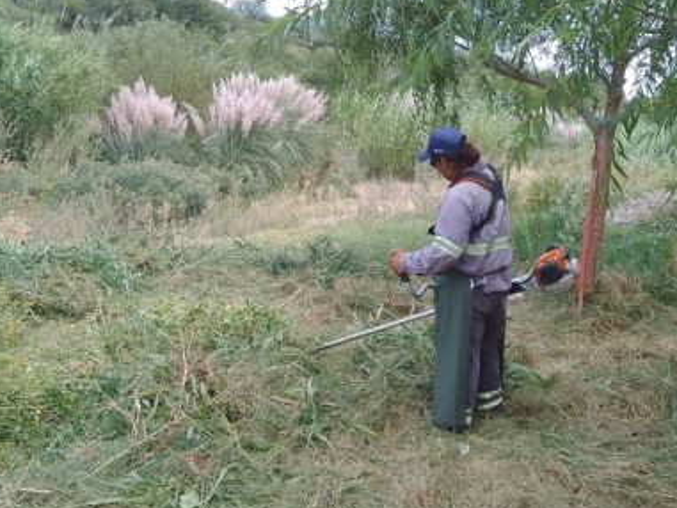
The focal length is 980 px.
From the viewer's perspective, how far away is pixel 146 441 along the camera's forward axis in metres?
4.09

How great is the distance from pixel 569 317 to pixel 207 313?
2654mm

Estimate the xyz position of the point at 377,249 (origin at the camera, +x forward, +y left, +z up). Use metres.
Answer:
(8.44, -0.34, 0.04)

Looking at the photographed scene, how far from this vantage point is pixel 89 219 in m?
8.73

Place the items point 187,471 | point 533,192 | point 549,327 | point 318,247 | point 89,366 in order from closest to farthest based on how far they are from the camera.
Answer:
point 187,471 < point 89,366 < point 549,327 < point 318,247 < point 533,192

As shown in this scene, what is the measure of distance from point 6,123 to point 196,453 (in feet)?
26.5

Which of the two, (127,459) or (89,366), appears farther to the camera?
(89,366)

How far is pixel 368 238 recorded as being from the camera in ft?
29.6

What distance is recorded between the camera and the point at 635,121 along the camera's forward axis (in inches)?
138

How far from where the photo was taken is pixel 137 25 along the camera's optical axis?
16444 millimetres

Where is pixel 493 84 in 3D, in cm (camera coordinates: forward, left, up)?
(731, -115, 126)

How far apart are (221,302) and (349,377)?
1.20 meters

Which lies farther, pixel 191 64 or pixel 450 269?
pixel 191 64

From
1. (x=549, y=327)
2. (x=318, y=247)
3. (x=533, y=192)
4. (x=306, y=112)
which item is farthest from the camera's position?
(x=306, y=112)

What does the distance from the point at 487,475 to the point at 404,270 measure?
101cm

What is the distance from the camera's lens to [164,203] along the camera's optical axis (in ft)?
31.5

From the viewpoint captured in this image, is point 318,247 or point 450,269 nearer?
point 450,269

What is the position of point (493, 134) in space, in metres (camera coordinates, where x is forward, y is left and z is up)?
(14.46, -2.28, 1.76)

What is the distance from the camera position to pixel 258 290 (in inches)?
274

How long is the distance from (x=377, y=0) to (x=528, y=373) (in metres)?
2.23

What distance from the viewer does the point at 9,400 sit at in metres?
4.35

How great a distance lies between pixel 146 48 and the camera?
15.1 meters

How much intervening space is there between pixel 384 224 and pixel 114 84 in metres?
5.22
